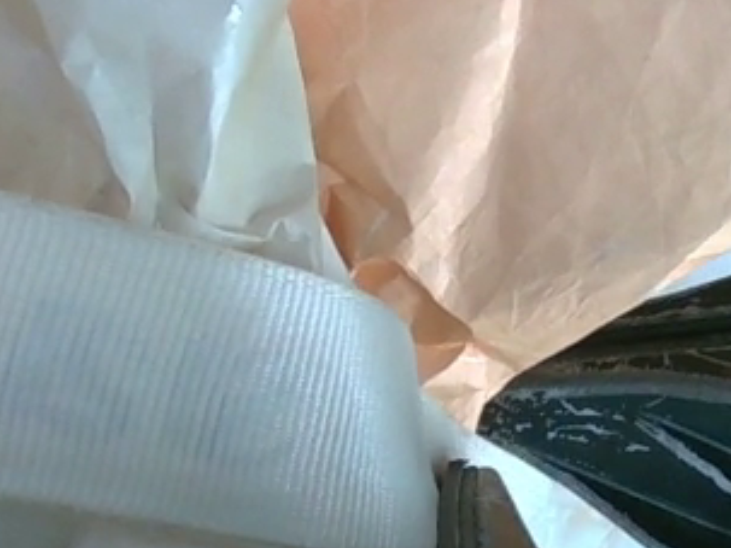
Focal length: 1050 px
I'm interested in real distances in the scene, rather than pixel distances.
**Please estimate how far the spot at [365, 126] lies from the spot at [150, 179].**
around 55 mm

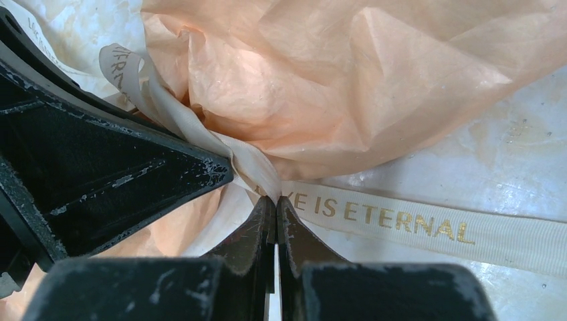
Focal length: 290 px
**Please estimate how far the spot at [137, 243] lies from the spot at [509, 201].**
around 208 mm

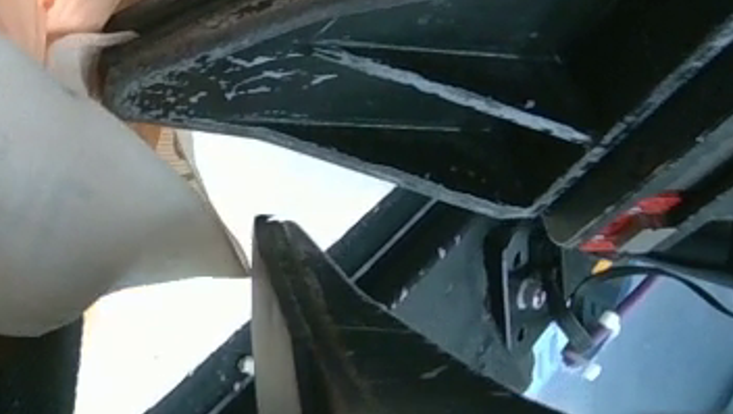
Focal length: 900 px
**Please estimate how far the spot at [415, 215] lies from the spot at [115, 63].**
around 207 mm

